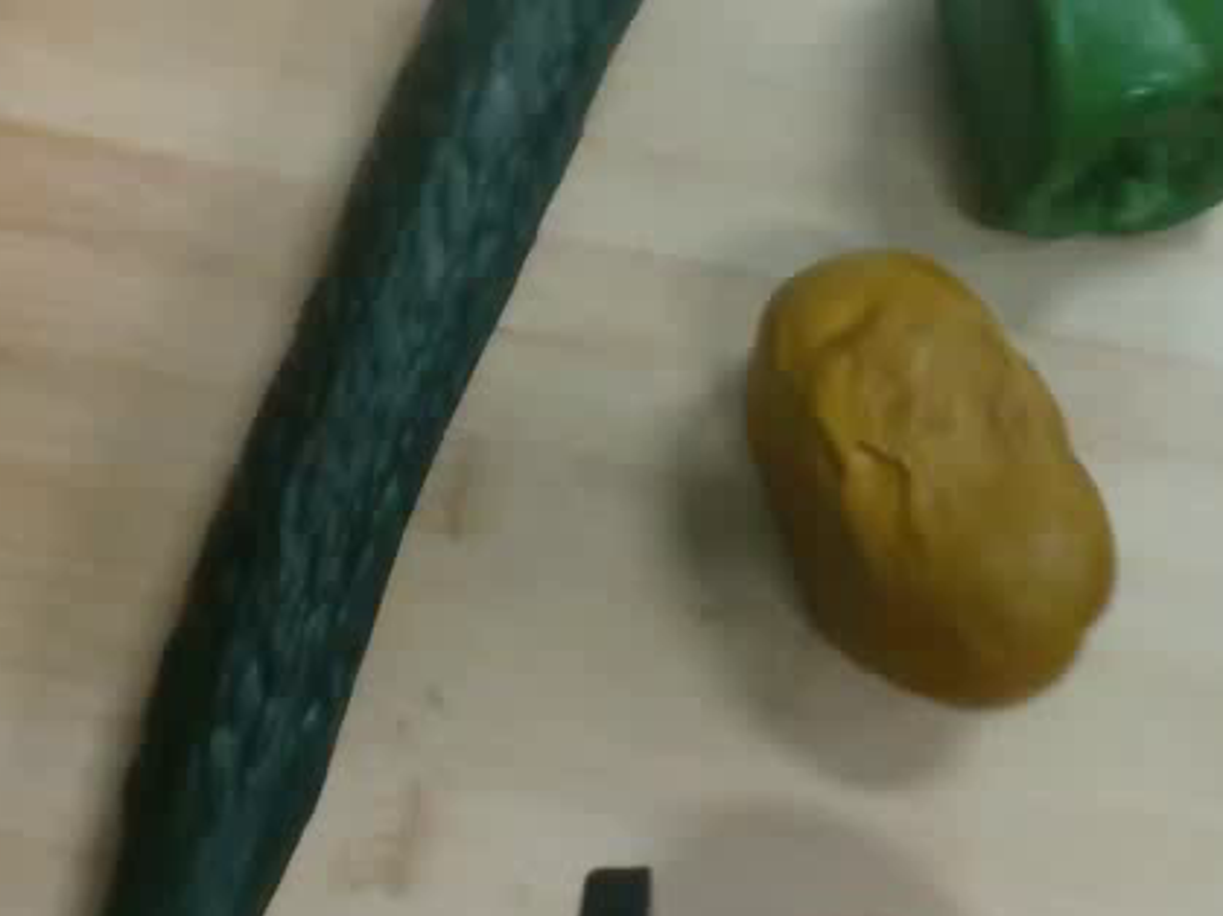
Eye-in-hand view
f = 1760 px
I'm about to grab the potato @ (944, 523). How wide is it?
Approximately 5.9 cm.
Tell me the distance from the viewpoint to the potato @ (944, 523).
Approximately 31.4 cm.
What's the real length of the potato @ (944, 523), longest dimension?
Approximately 8.9 cm.
